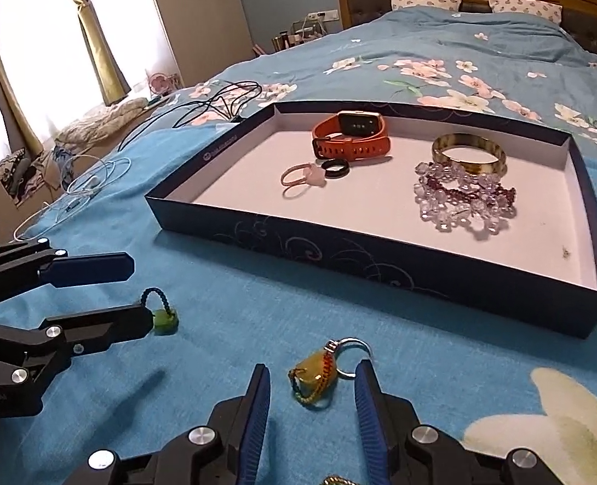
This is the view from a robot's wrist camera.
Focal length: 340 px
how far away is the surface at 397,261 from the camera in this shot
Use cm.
About 15.0 centimetres.
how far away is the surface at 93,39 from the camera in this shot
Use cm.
About 178.1 centimetres.
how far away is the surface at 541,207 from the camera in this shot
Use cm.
About 18.6 centimetres.
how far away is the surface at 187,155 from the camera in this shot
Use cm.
About 34.7 centimetres.
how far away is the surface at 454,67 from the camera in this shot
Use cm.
About 69.0 centimetres.
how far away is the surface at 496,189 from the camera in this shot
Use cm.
About 19.1 centimetres.
